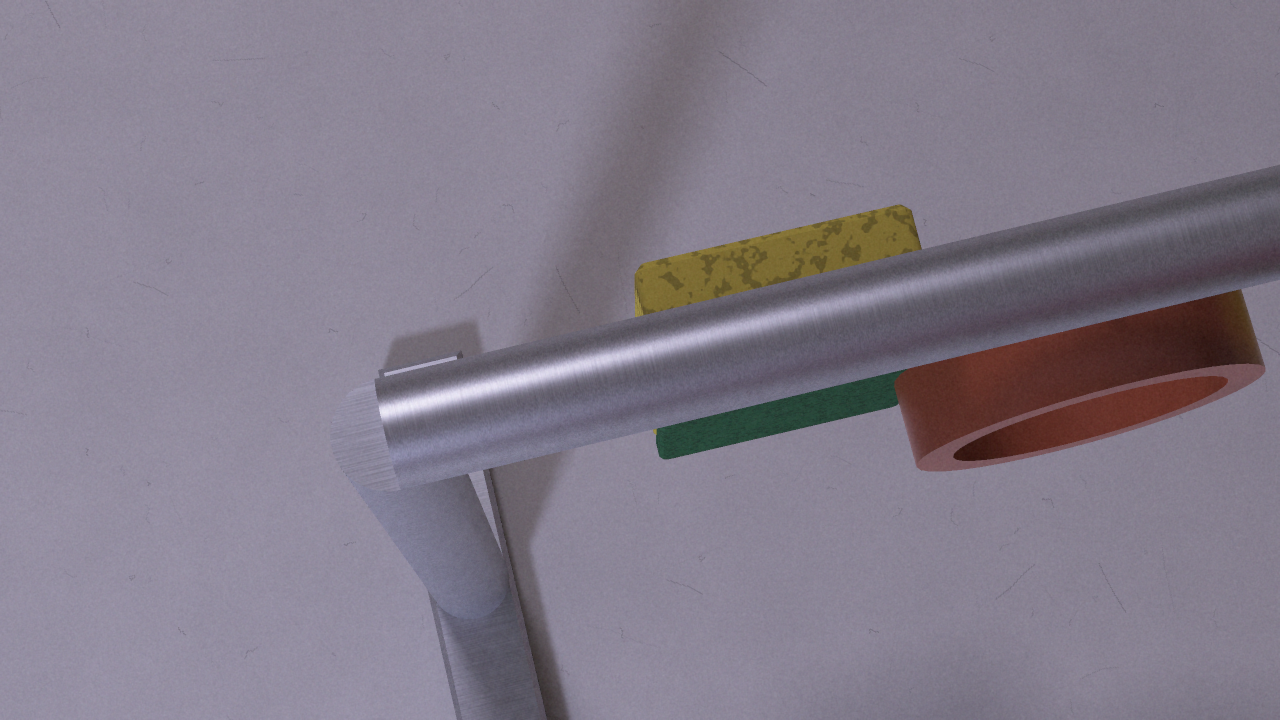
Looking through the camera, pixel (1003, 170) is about 92.2 centimeters away.
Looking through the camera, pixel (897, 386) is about 68.8 centimeters away.
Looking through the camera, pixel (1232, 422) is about 90.3 centimeters away.
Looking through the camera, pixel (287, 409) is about 90.5 centimeters away.
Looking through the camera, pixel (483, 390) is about 59.0 centimeters away.
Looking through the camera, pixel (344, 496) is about 89.9 centimeters away.
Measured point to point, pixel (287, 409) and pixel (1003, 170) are 27.1 centimeters apart.
